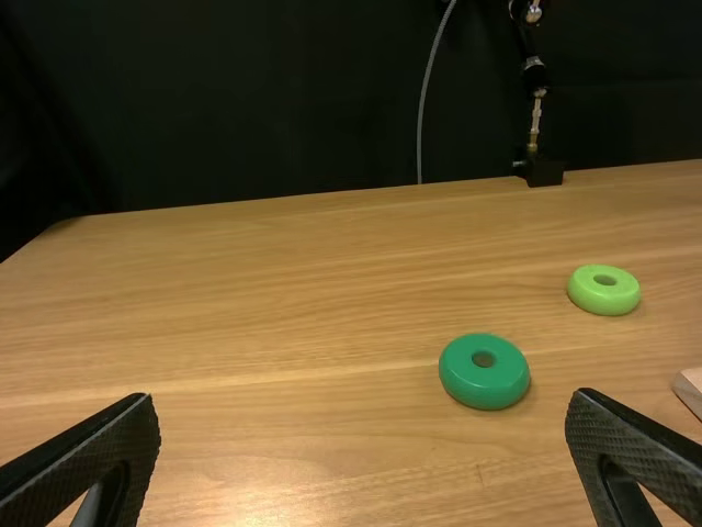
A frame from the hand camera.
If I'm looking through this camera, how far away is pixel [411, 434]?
around 0.259 meters

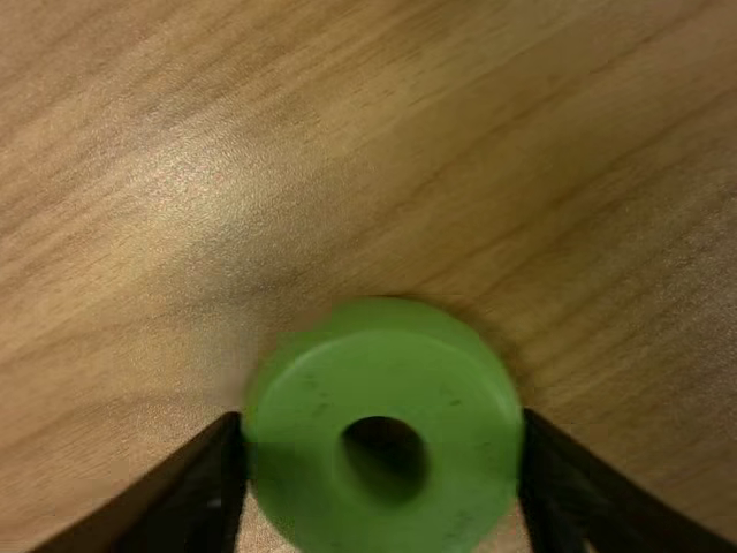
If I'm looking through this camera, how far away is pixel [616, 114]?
around 0.083 meters

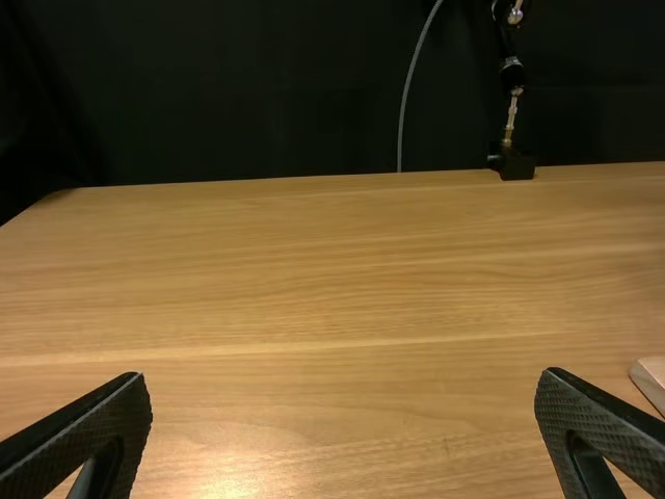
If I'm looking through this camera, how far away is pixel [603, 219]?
around 0.467 meters

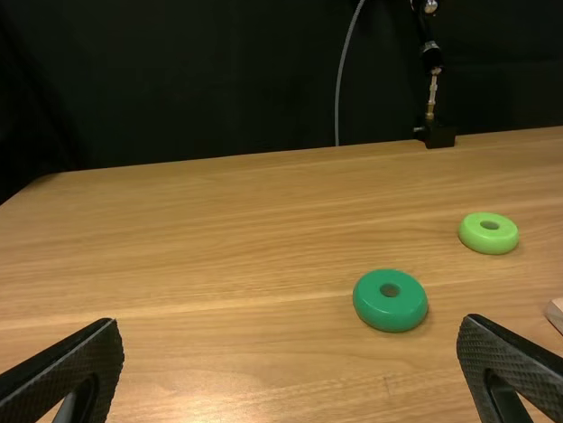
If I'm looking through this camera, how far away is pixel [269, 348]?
around 0.267 meters

